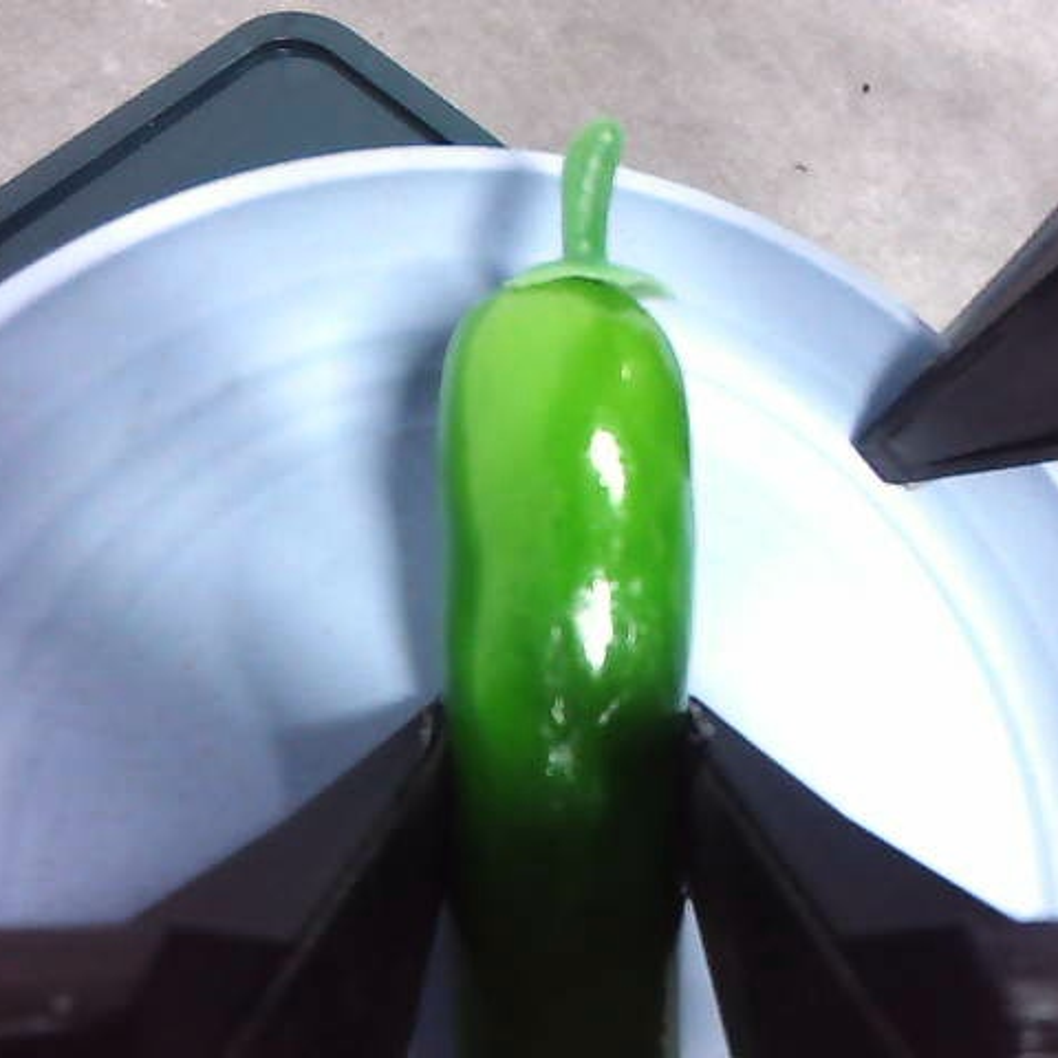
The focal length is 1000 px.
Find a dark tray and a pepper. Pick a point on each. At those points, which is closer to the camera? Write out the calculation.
Dark tray: pixel (292, 87), depth ≈ 32.7 cm
Pepper: pixel (565, 439), depth ≈ 11.6 cm
Comparison: 11.6 < 32.7
Closer to the camera: pepper
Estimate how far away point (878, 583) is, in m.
0.173
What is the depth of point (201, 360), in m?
0.144
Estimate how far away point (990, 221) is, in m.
0.370
